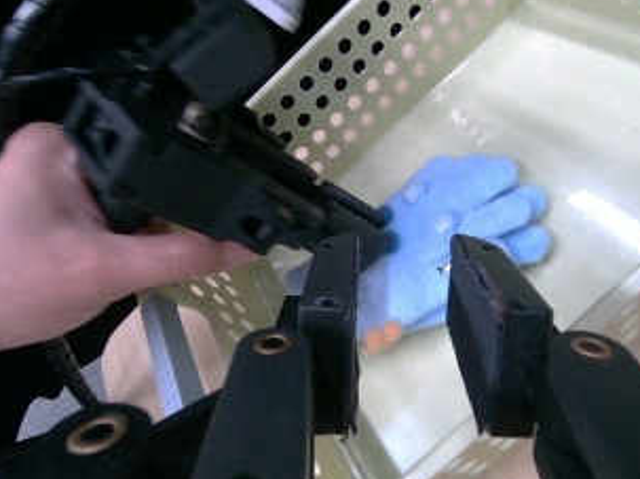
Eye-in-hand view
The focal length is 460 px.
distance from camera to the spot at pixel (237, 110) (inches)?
roughly 8.6 inches
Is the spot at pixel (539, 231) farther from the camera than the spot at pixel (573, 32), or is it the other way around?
the spot at pixel (573, 32)
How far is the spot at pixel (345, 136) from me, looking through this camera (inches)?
roughly 11.6 inches
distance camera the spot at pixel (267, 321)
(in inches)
roughly 11.3 inches
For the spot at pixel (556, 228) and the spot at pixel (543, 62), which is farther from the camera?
the spot at pixel (543, 62)
